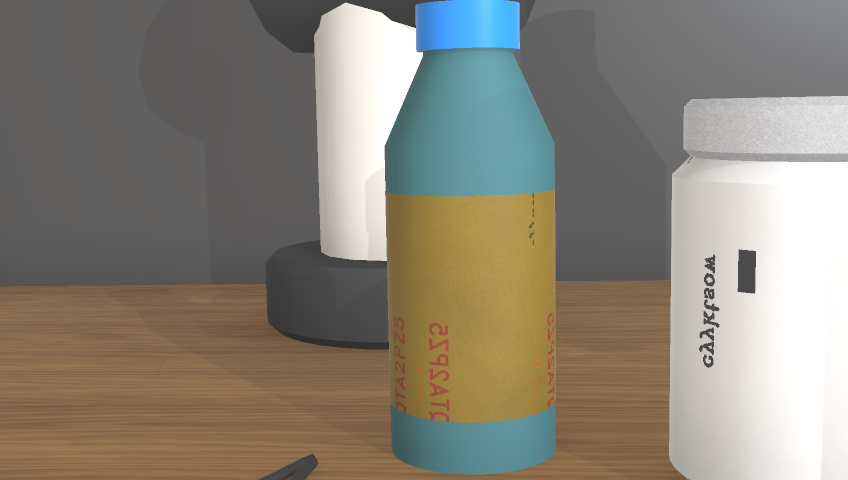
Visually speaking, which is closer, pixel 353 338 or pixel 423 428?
pixel 423 428

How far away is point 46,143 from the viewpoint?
624 mm

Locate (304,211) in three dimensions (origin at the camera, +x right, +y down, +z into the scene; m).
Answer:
(-0.070, -0.017, 0.620)

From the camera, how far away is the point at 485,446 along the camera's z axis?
0.296m

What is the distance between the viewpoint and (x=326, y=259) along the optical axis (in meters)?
0.478

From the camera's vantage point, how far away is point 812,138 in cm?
24.2

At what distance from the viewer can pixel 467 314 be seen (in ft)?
0.955

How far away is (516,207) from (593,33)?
1.093 feet

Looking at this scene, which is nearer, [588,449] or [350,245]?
[588,449]

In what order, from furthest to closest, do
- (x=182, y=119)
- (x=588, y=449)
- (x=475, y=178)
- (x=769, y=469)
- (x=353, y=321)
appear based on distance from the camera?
1. (x=182, y=119)
2. (x=353, y=321)
3. (x=588, y=449)
4. (x=475, y=178)
5. (x=769, y=469)

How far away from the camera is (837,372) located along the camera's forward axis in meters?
0.245

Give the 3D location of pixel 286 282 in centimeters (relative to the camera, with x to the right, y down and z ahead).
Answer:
(-6.1, 1.9, 46.8)

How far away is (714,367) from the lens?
261 millimetres

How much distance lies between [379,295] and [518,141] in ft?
0.556

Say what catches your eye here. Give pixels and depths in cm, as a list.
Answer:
- bottle [471,251]: 28.9 cm

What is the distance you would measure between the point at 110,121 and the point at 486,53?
0.383m

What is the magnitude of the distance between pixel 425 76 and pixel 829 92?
1.232 feet

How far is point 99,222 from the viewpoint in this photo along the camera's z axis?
0.628 m
